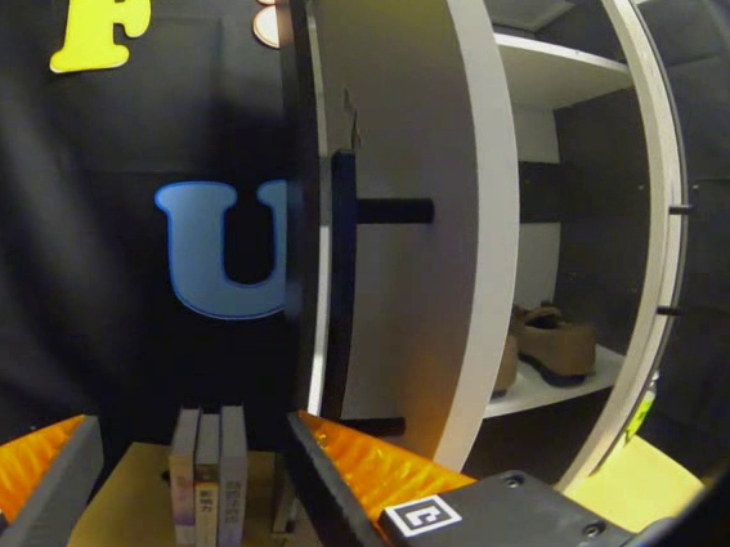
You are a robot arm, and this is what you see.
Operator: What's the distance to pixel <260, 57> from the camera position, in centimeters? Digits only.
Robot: 77.6
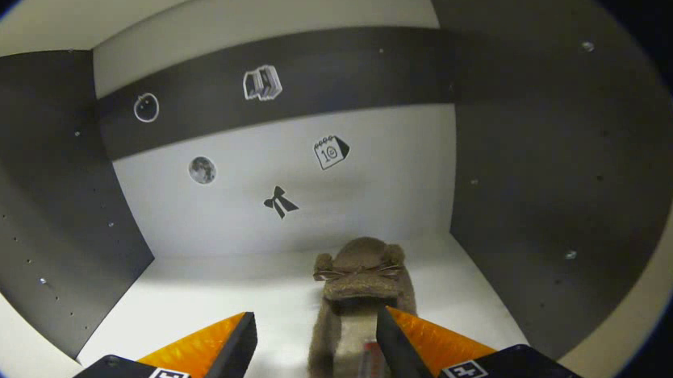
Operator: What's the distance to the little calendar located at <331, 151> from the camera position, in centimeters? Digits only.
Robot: 31.7
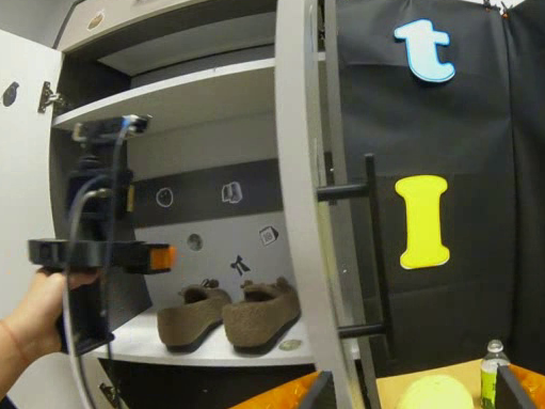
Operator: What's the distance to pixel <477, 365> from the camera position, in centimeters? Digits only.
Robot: 71.5
